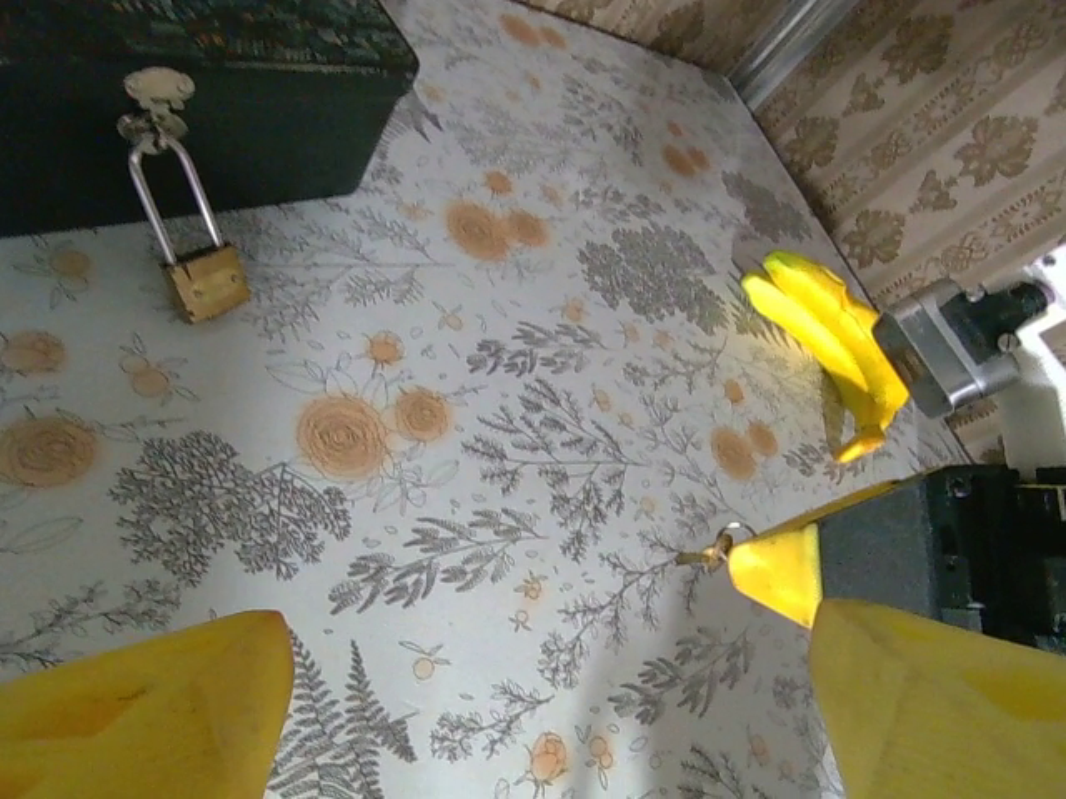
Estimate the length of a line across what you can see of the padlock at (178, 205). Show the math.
Real span ≈ 7.2 cm
Endpoints: (151, 132), (220, 313)
Apparent span = √((220 − 151)² + (313 − 132)²) = 194 px
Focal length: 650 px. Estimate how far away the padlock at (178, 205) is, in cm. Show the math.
Distance from the camera = focal length × real span / apparent span = 650 × 7.2 / 194 = 24.1 cm
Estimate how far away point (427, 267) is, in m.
0.365
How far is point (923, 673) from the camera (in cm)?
6.9
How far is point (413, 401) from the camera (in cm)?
31.7
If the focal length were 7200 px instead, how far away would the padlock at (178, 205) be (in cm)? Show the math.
Distance from the camera = focal length × real span / apparent span = 7200 × 7.2 / 194 = 267.2 cm
